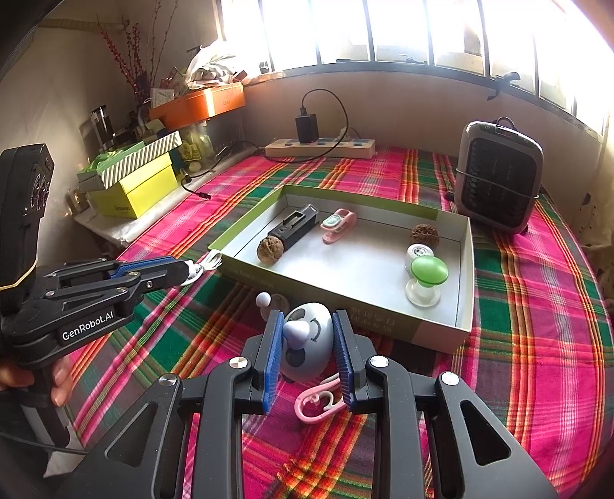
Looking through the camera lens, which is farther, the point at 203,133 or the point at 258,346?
the point at 203,133

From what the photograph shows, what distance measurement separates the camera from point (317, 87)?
48.4 cm

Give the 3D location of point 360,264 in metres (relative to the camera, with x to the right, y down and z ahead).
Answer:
(0.055, 0.007, 0.230)

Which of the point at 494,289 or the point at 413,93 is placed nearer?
the point at 494,289

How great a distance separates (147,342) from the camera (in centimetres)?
18.8

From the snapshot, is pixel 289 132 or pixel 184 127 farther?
pixel 289 132

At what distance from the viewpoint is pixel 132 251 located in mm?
317

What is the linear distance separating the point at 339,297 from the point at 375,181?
0.268m

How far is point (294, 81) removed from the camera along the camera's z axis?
49.4 cm

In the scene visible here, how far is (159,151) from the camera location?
41.6 cm

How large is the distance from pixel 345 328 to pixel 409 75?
56.0 cm

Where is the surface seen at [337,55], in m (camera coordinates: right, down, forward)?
(0.079, -0.503, 0.423)

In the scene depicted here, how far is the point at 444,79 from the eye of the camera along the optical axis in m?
0.339

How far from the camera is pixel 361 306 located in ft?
0.525

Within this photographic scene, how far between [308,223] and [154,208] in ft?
1.250

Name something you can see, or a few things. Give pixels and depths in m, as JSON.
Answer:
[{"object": "white panda-faced toy", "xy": [311, 341], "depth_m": 0.108}, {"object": "pink hook", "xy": [315, 402], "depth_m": 0.129}]

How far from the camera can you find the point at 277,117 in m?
0.574

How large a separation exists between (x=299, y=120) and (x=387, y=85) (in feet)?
0.747
